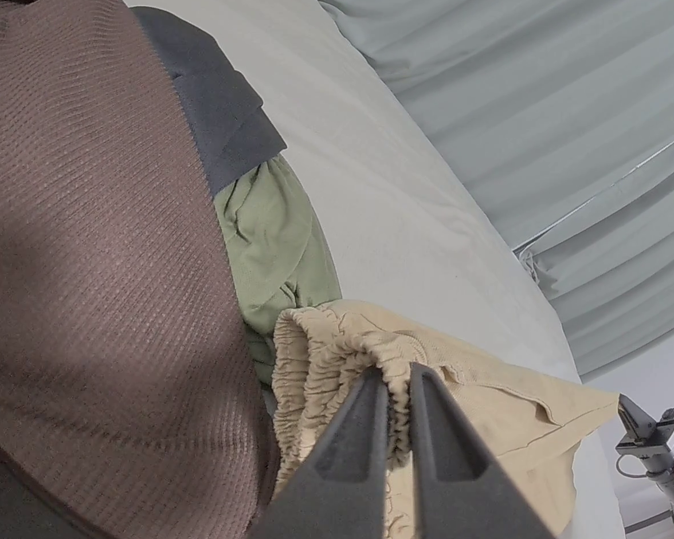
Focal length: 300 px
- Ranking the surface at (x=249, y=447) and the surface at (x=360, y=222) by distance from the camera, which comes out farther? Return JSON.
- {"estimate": "surface at (x=360, y=222)"}
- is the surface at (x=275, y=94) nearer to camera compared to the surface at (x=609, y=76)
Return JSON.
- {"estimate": true}
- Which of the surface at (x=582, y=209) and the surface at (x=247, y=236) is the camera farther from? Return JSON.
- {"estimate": "surface at (x=582, y=209)"}
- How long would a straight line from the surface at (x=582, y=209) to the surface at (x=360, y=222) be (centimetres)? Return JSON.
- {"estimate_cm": 122.7}
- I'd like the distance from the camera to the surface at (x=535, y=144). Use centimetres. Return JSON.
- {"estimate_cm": 87.3}
